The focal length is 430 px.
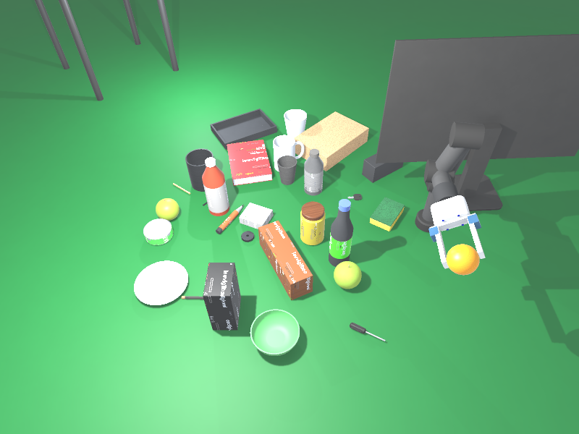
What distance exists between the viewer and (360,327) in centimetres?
108.6

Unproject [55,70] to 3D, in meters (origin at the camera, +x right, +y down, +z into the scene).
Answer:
(-1.124, -0.703, 2.062)

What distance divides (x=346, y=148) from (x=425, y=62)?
500mm

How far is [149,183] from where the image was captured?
1.495 m

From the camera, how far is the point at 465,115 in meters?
1.207

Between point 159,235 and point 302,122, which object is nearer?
point 159,235

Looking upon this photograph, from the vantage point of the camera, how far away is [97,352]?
106.7 centimetres

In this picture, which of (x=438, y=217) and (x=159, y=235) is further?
(x=159, y=235)

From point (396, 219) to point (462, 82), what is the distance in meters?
0.433

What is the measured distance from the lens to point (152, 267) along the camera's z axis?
1.228 meters

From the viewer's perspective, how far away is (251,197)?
56.58 inches

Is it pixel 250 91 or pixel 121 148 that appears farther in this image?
pixel 250 91

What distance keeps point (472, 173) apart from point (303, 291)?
2.139 ft

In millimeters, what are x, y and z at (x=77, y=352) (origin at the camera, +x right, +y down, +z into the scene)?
(-526, 337, 1068)

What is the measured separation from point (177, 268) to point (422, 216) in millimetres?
747

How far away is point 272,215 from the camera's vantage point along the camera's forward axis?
1.371 m

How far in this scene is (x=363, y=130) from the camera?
5.191ft
